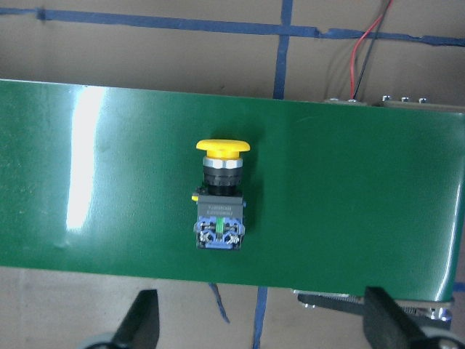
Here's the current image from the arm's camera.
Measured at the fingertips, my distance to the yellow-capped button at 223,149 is 0.12 meters.
